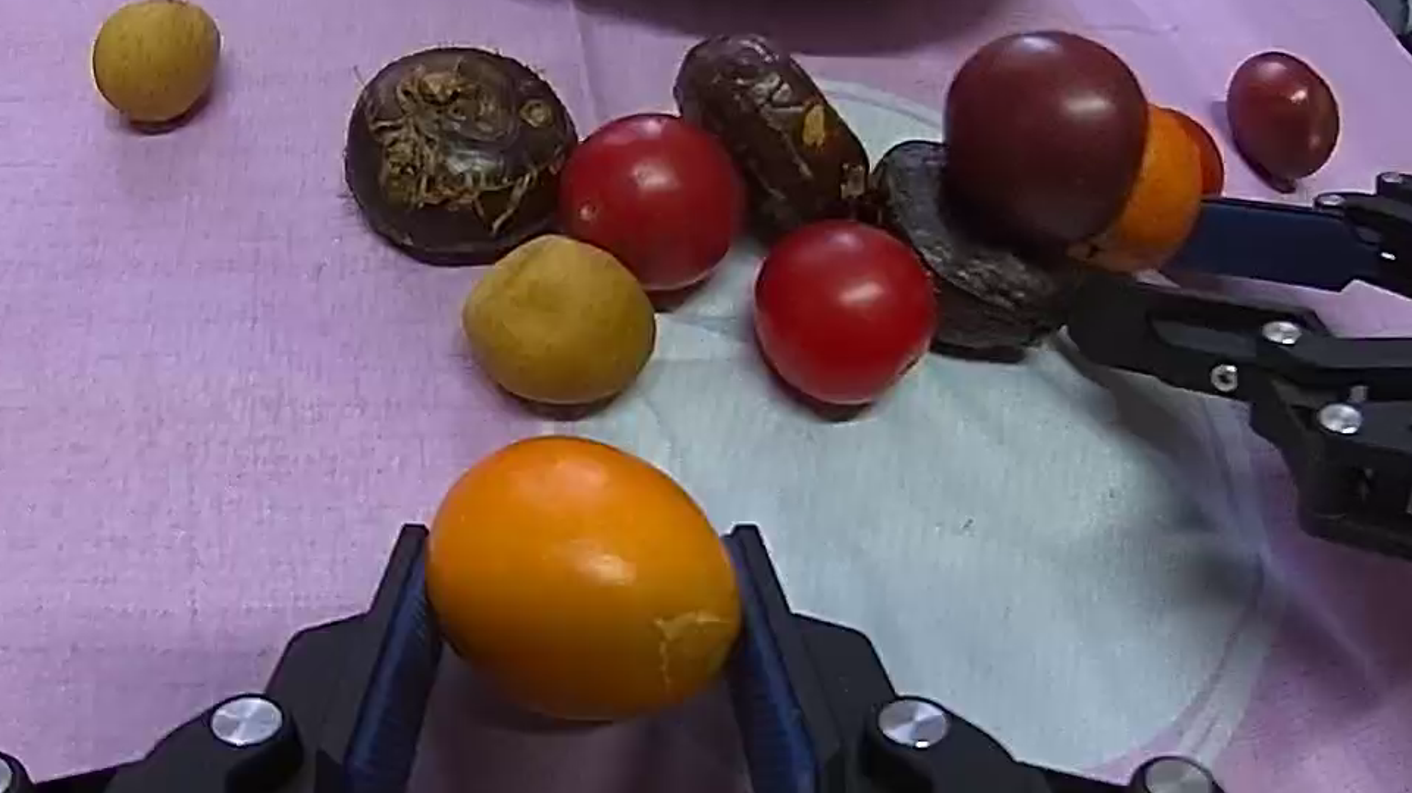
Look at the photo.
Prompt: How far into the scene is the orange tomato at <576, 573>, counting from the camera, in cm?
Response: Depth: 9.5cm.

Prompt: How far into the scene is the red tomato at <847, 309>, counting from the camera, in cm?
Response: Depth: 13.6cm.

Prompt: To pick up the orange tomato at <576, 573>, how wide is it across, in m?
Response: About 0.037m, judging by the image.

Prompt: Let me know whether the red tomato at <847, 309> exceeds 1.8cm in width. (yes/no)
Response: Yes.

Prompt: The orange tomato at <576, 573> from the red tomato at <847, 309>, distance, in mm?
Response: Just about 66mm.

